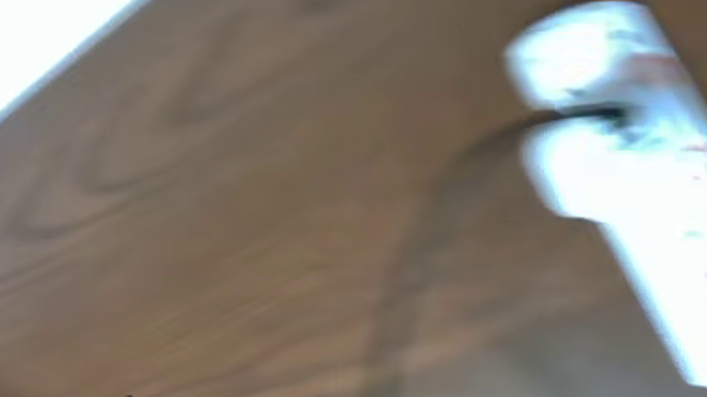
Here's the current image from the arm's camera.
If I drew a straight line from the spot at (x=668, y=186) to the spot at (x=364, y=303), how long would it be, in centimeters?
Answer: 19.9 centimeters.
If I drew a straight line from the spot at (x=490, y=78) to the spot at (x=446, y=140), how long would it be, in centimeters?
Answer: 4.6 centimeters.
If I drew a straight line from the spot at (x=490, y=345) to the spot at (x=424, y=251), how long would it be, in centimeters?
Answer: 7.1 centimeters.
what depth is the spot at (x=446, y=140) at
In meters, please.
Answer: 0.373 meters.
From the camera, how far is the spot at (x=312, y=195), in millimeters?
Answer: 417 millimeters.
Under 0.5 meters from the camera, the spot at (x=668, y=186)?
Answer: Yes.
